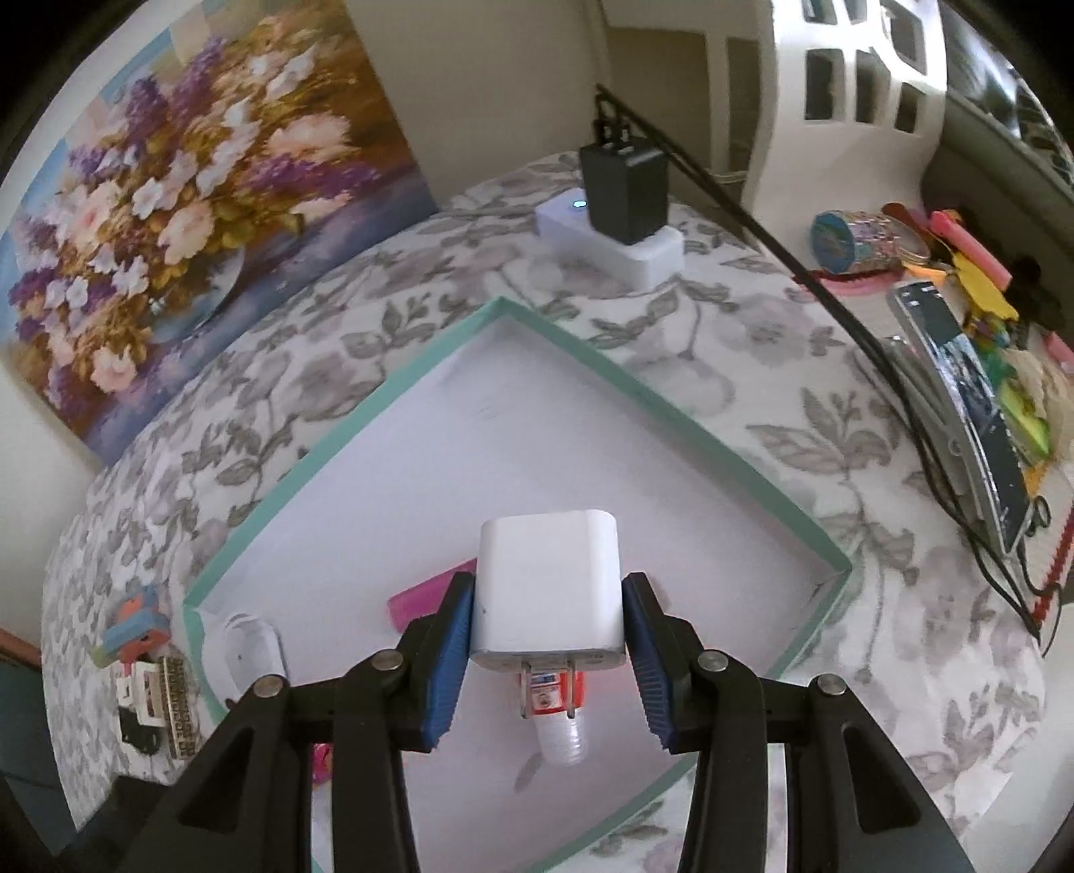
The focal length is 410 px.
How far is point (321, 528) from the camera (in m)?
0.21
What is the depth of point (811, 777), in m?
0.05
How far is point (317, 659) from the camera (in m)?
0.18
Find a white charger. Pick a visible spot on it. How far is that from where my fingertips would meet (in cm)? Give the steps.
Where the fingertips would meet: at (547, 587), depth ≈ 12.9 cm
White charger: at (550, 586), depth ≈ 10.9 cm
Forward = object depth - fingertip depth = 10.9 - 12.9 = -2.0 cm
Right of the fingertips ≈ 0.1 cm
Down from the fingertips ≈ -0.6 cm
Distance = √(forward² + right² + down²) = √((-2.0)² + 0.1² + (-0.6)²) = 2.1 cm
